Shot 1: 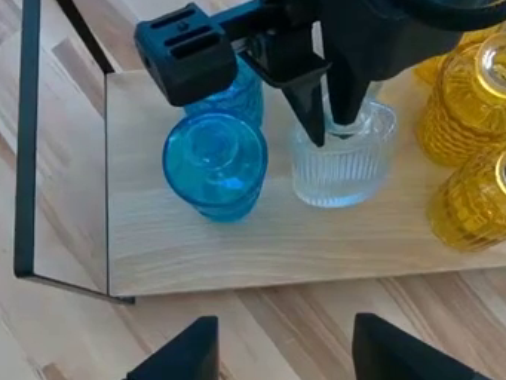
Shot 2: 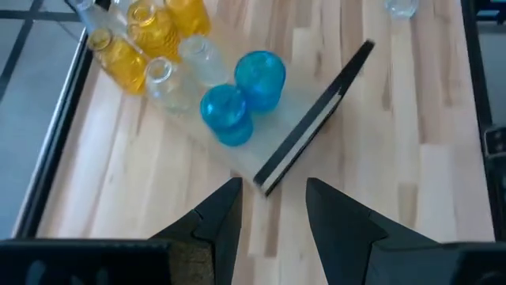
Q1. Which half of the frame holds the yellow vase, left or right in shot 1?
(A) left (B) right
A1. (B) right

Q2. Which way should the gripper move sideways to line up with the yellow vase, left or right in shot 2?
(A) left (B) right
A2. (A) left

